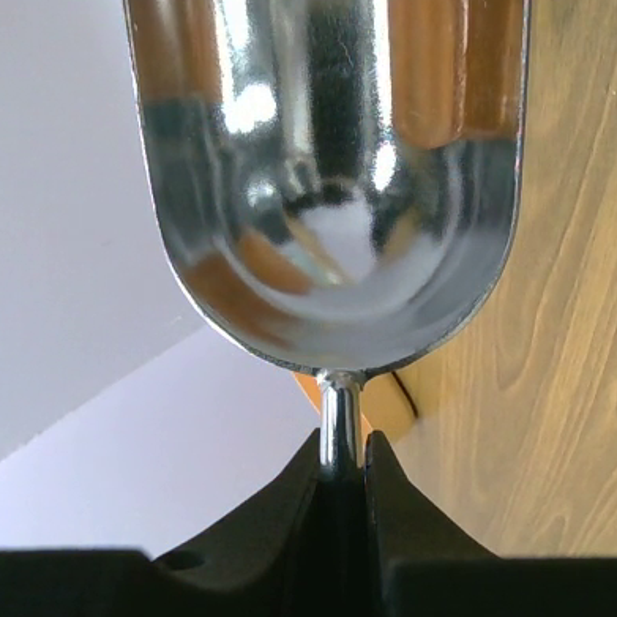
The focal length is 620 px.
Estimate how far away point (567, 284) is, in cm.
25.7
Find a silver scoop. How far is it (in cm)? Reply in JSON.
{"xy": [330, 119], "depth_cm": 9.6}
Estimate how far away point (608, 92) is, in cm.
18.5
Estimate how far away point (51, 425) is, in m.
0.844
